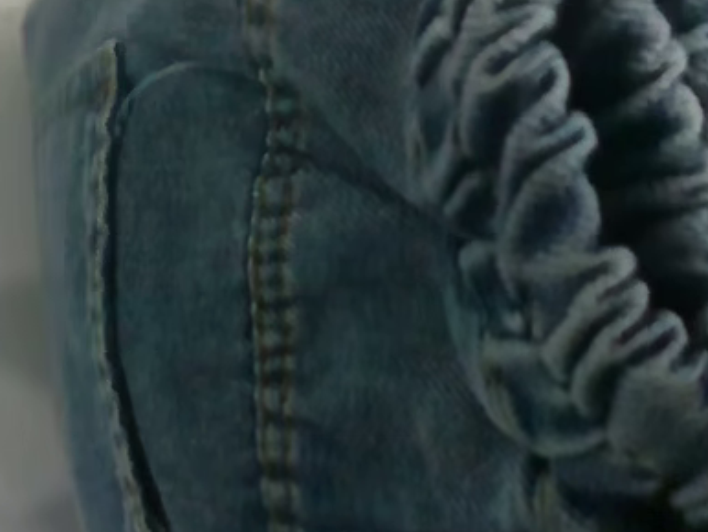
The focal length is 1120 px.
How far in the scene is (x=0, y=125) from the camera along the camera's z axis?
31.2cm

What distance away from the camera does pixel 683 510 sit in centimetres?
10.7

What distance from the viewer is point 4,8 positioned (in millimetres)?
317

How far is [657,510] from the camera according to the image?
0.360 ft

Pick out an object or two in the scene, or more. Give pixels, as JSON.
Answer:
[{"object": "ruffled waistband", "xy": [626, 250]}]
